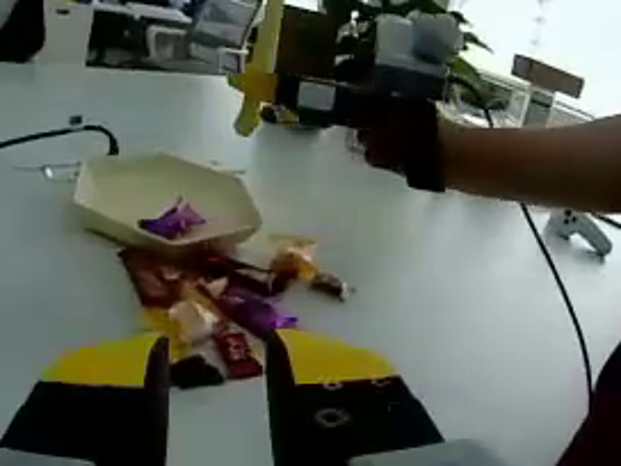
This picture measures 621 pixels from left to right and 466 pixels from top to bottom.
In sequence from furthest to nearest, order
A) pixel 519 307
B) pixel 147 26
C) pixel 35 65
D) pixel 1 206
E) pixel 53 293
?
1. pixel 147 26
2. pixel 35 65
3. pixel 519 307
4. pixel 1 206
5. pixel 53 293

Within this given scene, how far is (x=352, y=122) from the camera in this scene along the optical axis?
0.39 metres

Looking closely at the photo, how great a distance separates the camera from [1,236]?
379 millimetres

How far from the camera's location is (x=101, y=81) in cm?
94.4

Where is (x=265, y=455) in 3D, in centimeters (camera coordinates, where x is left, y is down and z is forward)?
(2.2, 14.6, 28.8)

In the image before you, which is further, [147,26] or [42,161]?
[147,26]

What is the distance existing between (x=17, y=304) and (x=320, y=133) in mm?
802

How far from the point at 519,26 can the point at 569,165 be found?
91.74 inches

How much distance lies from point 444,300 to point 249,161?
392mm

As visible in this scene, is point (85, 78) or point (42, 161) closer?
point (42, 161)

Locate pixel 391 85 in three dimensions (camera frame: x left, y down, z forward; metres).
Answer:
(-0.070, -0.118, 0.381)

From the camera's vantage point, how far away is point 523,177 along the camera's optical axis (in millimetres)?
374

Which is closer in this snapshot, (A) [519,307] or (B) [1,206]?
(B) [1,206]

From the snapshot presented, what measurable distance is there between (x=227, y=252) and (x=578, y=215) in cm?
68.1

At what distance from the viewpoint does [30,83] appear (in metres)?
0.80

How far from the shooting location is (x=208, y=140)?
79.3 cm

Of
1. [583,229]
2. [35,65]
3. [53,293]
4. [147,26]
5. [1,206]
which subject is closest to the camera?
[53,293]

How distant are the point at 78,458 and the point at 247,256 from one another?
0.43 m

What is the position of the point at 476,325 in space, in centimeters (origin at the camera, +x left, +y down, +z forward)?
(-18.0, 10.6, 49.6)

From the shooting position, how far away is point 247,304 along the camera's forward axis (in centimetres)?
40.2

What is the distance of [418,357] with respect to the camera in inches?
16.68

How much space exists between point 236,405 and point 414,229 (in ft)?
1.43

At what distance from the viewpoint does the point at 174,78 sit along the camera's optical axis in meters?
1.15
